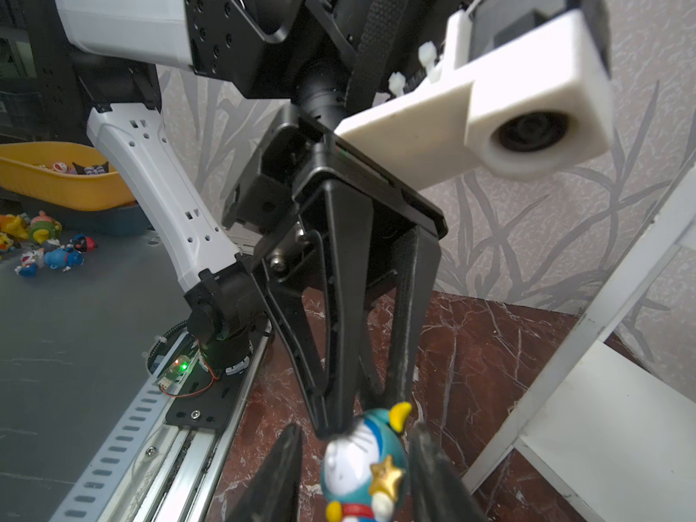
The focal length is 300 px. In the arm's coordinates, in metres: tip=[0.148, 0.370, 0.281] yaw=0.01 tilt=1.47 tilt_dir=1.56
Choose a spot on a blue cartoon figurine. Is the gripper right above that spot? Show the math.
Blue cartoon figurine: at (364, 467)
Going straight down, the gripper lands at: (348, 436)
Offset right in the image ≈ 0.005 m
Offset up in the image ≈ -0.008 m
Image right, in the arm's axes = (cos(yaw), sin(yaw)) = (cos(0.01), sin(0.01)) = (1.000, 0.010)
Image up, in the arm's axes = (-sin(yaw), cos(yaw)) = (-0.010, 1.000)
Move = offset right · image right + offset up · image up = 0.005 · (1.000, 0.010) + (-0.008) · (-0.010, 1.000) = (0.005, -0.008) m
Target = tip + move = (0.148, 0.370) + (0.005, -0.008) = (0.153, 0.362) m
Distance to move = √(0.005² + (-0.008)²) = 0.009 m
Lined up (within 0.02 m)? 0.009 < 0.02, so yes
